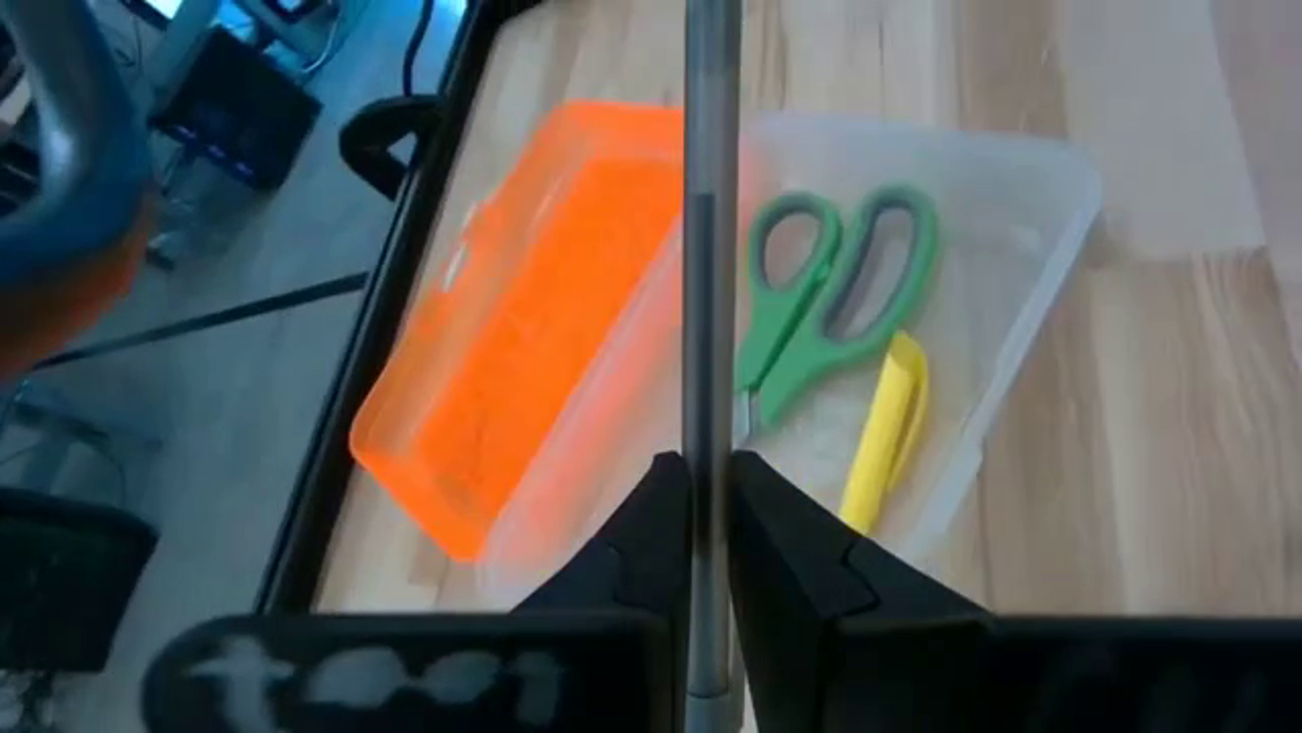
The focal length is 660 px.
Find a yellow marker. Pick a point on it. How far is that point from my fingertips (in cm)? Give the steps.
Where the fingertips would meet: at (716, 489), depth: about 11.0 cm
Yellow marker: at (898, 410), depth: about 21.1 cm
Ahead = object depth - fingertip depth = 21.1 - 11.0 = 10.1 cm
Right of the fingertips: about 6.8 cm
Down from the fingertips: about -0.7 cm
Straight-line distance = sqrt(ahead^2 + right^2 + down^2) = sqrt(10.1^2 + 6.8^2 + (-0.7)^2) = 12.2 cm
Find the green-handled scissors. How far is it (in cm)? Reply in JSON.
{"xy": [794, 349], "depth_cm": 23.6}
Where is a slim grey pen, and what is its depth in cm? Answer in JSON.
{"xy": [717, 70], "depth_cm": 9.7}
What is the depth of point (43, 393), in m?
2.73
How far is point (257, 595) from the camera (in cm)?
34.8
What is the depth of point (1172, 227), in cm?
20.2
